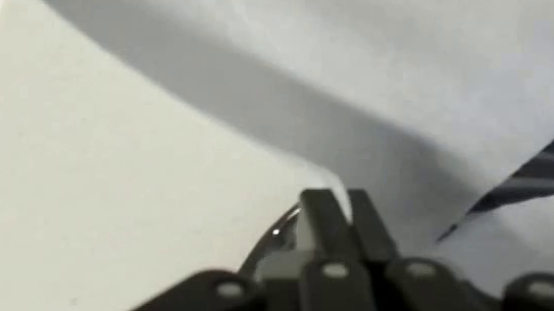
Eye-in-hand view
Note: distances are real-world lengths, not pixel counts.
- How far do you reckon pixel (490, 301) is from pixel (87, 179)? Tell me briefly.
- Roughly 137 millimeters.
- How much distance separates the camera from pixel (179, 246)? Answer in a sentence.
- Its depth is about 240 millimeters.
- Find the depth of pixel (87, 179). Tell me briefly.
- 229 millimeters.
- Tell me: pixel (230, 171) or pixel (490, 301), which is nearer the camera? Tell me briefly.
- pixel (490, 301)
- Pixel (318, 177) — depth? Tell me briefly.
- Looks like 232 millimeters.
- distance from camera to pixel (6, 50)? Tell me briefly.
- 210 millimeters or so.
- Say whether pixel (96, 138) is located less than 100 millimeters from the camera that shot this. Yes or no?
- No.
